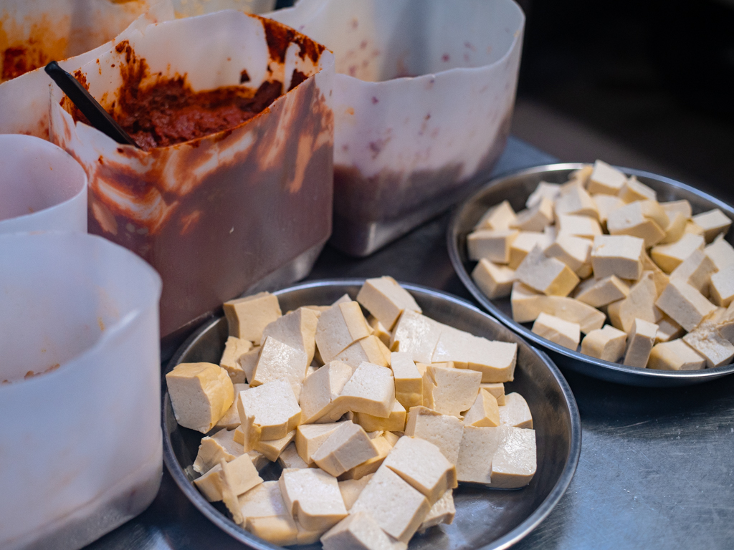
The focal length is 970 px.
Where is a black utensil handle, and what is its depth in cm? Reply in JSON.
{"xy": [88, 104], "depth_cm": 65.8}
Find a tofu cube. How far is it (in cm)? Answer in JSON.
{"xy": [393, 504], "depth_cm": 64.5}
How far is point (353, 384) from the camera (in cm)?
69.4
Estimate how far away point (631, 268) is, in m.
0.838
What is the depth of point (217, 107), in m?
0.827
